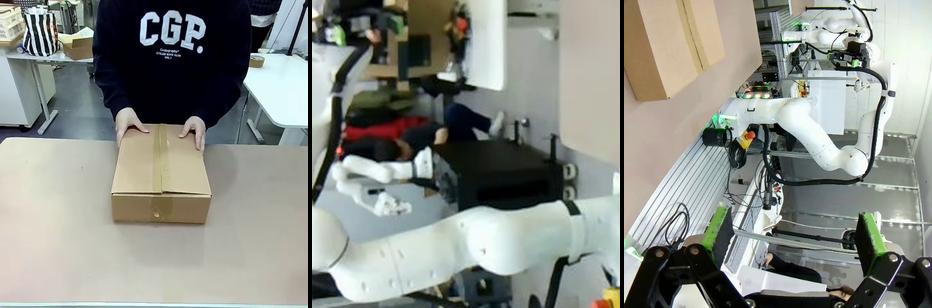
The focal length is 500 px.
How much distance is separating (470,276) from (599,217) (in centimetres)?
341.7

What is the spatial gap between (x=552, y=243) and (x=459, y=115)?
9.796ft

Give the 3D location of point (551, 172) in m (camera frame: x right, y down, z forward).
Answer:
(0.496, 0.108, 2.922)

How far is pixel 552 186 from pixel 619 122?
2137 mm

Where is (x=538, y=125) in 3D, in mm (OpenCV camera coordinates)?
(487, -194, 3386)

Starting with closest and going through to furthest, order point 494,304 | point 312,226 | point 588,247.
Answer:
point 312,226
point 588,247
point 494,304

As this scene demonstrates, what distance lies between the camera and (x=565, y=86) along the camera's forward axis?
40.96 inches

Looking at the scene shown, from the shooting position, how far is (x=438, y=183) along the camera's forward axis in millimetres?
3212

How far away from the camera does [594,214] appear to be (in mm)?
935

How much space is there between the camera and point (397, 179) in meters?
3.444

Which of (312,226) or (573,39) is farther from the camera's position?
(573,39)

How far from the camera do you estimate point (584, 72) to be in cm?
95.2

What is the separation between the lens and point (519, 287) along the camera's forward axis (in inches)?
155.24

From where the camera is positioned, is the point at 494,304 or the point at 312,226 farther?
the point at 494,304

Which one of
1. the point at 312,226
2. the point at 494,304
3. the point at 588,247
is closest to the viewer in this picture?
the point at 312,226

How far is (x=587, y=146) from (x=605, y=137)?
0.078 meters

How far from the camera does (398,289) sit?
84.4cm

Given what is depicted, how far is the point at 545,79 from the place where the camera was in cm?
320.1

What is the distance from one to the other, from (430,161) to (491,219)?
8.355 ft

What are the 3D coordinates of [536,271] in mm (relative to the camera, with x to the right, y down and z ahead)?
(493, 838, 3526)

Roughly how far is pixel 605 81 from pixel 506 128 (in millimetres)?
3048

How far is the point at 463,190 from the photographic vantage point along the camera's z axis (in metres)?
2.728
